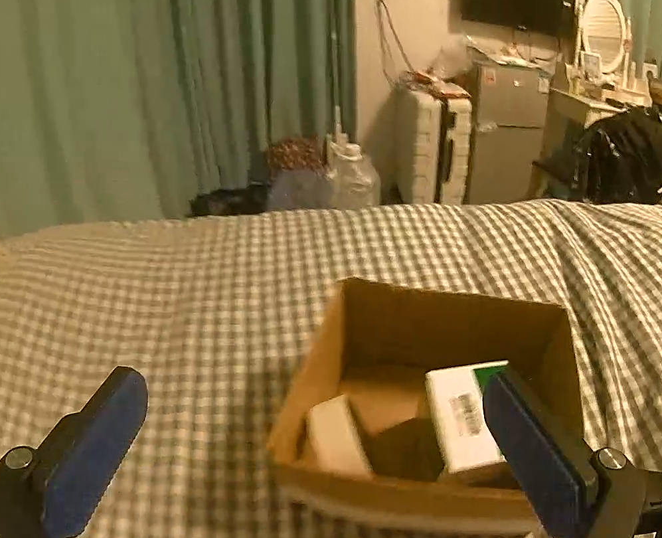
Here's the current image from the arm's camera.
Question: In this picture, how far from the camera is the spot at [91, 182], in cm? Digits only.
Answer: 102

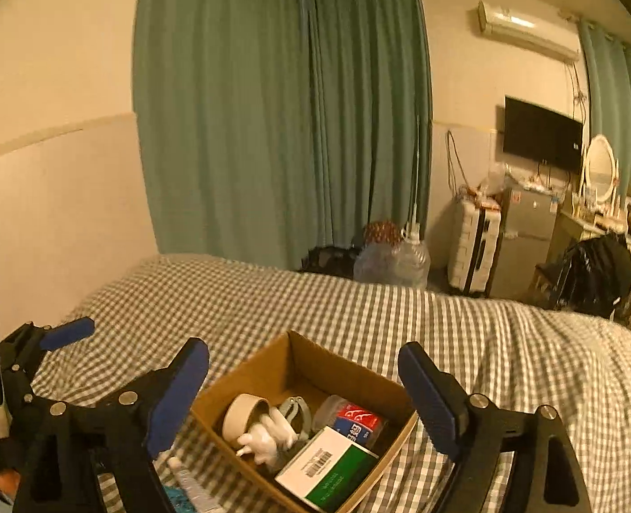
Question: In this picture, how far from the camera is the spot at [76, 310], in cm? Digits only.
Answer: 49

